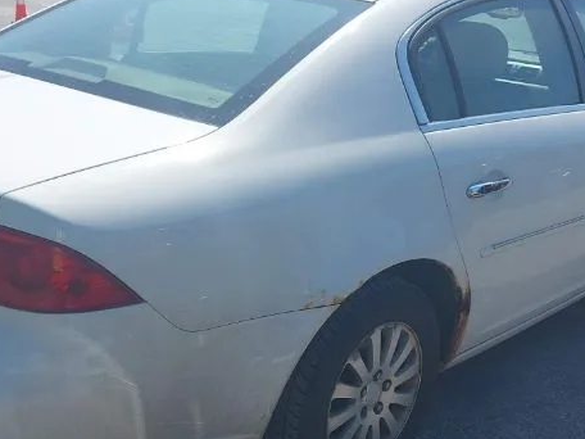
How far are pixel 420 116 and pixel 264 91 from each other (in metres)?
0.58

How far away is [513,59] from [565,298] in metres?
1.04

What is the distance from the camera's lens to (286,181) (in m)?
2.58

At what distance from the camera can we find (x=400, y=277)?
3.03m

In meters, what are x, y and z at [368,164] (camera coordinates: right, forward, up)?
(0.23, 2.82, 0.16)

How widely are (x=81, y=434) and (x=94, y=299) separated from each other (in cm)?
34

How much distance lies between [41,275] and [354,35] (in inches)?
53.6

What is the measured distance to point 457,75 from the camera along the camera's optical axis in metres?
3.32

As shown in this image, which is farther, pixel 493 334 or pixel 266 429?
pixel 493 334

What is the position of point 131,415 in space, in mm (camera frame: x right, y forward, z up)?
(-405, 2317, -492)

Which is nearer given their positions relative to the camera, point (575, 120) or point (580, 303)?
point (575, 120)

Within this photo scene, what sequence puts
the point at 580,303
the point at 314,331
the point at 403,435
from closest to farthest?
the point at 314,331 → the point at 403,435 → the point at 580,303

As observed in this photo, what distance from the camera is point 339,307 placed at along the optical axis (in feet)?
8.92

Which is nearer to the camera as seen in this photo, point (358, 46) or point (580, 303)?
point (358, 46)

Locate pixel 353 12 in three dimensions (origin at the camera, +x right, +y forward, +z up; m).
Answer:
(0.20, 3.14, 0.68)

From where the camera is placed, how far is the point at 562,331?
449 cm

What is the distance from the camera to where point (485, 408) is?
3.71 meters

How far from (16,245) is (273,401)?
88 cm

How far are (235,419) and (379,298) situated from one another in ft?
1.96

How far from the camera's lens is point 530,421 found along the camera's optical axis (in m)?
3.63

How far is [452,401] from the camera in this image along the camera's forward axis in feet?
12.3

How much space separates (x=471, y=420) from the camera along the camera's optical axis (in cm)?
361

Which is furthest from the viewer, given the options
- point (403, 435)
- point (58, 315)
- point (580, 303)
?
point (580, 303)
